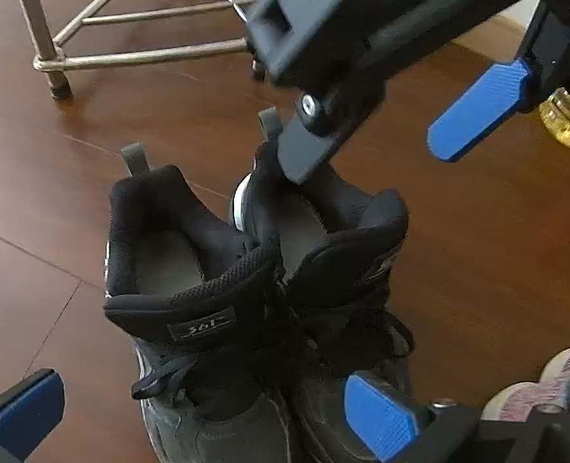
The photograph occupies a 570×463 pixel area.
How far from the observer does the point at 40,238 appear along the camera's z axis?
43.9cm

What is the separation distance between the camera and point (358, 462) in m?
0.327

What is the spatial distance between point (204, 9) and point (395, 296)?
0.414 metres

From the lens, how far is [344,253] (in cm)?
27.6

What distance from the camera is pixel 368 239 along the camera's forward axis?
27.7 cm

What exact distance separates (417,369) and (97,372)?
0.297 m

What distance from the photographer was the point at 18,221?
1.457ft

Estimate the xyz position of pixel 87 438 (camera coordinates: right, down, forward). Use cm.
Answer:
(-16.4, 17.6, 35.8)

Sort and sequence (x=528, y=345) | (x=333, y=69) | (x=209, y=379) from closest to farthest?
(x=333, y=69)
(x=209, y=379)
(x=528, y=345)

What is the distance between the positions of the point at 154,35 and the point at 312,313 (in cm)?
46.7

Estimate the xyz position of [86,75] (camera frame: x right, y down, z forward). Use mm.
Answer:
(-243, -202, 550)

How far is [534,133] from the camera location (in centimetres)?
62.4

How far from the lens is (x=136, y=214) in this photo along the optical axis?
0.325m

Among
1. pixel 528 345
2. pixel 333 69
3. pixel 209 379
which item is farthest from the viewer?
pixel 528 345

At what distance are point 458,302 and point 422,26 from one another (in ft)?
1.368

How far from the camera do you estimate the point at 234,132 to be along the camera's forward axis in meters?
0.536

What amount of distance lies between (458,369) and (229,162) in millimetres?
321

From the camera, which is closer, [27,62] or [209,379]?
[209,379]

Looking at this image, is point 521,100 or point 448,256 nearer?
point 521,100

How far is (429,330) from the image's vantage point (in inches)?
18.06

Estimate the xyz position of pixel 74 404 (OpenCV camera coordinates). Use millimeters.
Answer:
(-179, 150, 369)

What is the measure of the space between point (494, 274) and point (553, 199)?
170 millimetres

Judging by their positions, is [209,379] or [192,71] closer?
[209,379]
